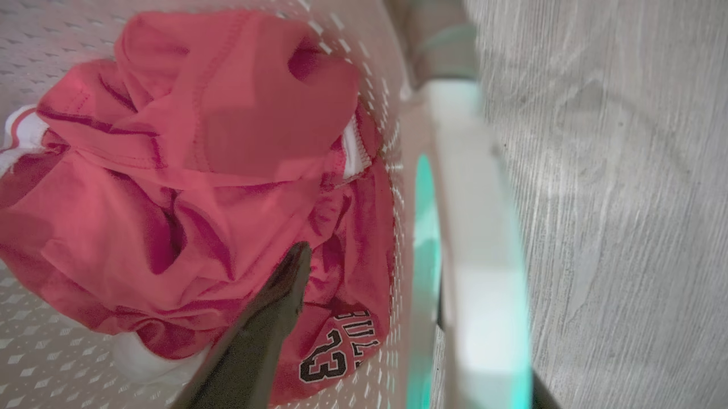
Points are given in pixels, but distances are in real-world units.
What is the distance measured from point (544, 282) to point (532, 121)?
0.11 metres

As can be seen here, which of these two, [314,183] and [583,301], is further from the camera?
[583,301]

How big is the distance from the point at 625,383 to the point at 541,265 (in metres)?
0.11

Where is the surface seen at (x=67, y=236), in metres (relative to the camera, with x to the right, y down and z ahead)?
(-0.186, 0.022, 0.170)

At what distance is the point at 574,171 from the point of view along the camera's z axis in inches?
7.14

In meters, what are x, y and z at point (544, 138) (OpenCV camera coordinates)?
(0.120, -0.042, 0.183)

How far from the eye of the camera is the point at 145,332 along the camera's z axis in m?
0.19

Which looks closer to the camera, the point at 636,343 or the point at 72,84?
the point at 72,84

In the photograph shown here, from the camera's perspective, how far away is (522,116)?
0.602ft

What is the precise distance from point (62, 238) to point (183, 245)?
8.4cm

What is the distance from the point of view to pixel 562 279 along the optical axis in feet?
0.64

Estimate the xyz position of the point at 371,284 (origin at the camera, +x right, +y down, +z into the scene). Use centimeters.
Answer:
(0.6, 5.1, 17.5)

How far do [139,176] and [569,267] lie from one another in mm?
276

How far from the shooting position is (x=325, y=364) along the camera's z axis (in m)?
0.18

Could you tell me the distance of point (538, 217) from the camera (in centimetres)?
19.2

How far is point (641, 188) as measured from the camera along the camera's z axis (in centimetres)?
17.3

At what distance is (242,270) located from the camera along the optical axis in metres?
0.16

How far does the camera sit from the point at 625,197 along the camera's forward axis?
17.6 centimetres

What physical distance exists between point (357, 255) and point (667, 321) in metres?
0.22

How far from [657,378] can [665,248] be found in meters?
0.10
